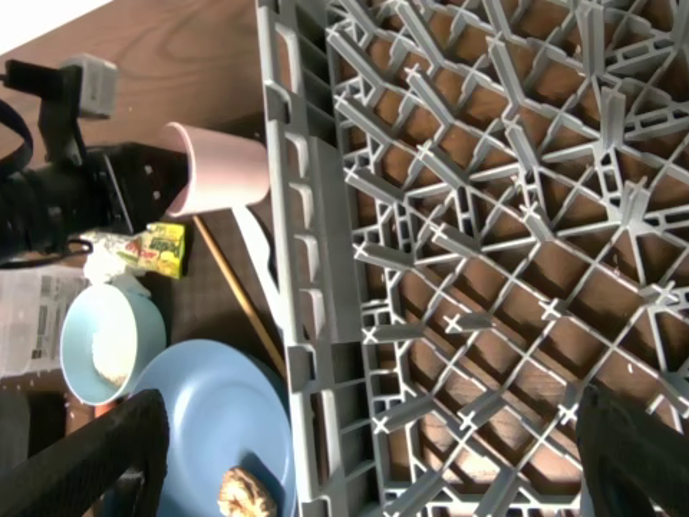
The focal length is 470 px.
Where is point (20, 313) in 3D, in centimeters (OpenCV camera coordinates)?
(-32.5, 5.6, 49.0)

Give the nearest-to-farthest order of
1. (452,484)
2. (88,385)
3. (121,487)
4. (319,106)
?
(121,487) → (452,484) → (319,106) → (88,385)

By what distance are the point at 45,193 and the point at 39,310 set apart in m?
0.24

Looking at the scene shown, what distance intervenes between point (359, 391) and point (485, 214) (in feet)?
0.55

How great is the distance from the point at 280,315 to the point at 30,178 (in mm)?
210

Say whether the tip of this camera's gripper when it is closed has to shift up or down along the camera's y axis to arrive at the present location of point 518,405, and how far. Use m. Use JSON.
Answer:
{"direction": "down", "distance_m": 0.069}

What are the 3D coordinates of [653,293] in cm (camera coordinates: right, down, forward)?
(19.2, 2.2, 27.4)

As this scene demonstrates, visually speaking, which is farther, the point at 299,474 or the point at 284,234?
the point at 284,234

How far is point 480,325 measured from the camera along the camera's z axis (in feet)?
0.96

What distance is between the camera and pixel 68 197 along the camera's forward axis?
1.084 feet

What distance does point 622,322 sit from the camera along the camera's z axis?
0.950ft

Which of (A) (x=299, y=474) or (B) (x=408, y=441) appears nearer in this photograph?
(A) (x=299, y=474)

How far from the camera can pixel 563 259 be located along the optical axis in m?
0.31

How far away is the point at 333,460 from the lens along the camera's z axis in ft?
1.04

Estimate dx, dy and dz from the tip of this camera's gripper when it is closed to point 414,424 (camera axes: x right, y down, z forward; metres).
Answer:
(0.047, 0.092, 0.257)

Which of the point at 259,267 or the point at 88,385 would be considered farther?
the point at 88,385

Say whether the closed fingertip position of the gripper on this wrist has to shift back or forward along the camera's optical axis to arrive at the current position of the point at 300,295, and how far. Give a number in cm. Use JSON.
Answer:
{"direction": "forward", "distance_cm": 22.0}

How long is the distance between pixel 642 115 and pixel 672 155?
33 mm

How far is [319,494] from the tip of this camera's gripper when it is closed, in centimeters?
22.7

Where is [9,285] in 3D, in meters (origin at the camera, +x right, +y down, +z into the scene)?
(-0.330, 0.026, 0.481)

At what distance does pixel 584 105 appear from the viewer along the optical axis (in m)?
0.31

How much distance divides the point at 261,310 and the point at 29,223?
0.632 feet

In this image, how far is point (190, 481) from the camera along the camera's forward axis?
0.45 metres

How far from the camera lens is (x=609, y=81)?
0.997 feet

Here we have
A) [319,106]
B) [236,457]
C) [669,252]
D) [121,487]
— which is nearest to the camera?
[121,487]

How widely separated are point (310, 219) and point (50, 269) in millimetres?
342

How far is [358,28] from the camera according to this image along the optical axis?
1.341 ft
